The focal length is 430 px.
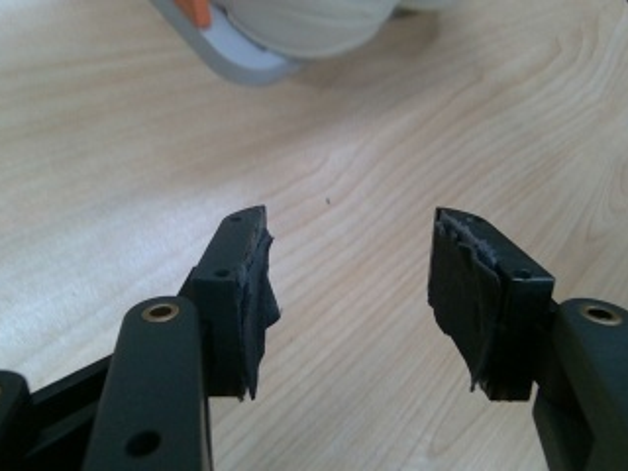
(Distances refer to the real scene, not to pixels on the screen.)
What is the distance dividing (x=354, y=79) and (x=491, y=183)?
0.336 ft

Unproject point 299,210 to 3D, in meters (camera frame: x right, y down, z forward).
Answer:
(-0.007, -0.011, 0.190)

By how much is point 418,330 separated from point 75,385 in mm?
154

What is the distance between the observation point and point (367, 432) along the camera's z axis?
0.540 feet

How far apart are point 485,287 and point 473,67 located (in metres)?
0.262

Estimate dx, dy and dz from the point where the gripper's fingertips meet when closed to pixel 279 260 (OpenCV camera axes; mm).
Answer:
(-23, 4, 64)

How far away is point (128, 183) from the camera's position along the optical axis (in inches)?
6.36

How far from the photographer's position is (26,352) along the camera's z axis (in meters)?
0.128

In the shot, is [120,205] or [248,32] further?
[248,32]

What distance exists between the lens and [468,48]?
0.304 meters

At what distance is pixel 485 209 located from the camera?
0.245 m

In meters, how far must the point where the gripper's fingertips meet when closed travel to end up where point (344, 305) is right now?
0.073

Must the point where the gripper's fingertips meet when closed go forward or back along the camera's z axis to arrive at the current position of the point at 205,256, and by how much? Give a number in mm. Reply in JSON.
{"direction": "back", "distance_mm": 31}

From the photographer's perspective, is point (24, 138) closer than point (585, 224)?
Yes

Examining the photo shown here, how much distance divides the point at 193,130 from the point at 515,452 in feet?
0.660

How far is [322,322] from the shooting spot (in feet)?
0.571

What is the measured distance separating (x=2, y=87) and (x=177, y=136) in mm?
64

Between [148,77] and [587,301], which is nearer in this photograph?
[587,301]

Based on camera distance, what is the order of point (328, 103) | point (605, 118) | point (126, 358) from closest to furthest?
point (126, 358)
point (328, 103)
point (605, 118)

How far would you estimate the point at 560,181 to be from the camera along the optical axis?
288 millimetres

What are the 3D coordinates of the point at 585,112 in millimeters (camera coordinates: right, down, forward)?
(218, -99, 342)

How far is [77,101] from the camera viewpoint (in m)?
0.165

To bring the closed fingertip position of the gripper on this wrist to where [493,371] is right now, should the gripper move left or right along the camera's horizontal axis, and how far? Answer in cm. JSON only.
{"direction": "right", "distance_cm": 2.5}

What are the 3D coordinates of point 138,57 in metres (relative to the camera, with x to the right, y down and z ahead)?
(-0.077, -0.078, 0.185)

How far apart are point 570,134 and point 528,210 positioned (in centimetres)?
10.3

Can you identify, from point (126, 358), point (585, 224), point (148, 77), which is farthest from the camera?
point (585, 224)

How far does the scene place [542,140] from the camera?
0.298 m
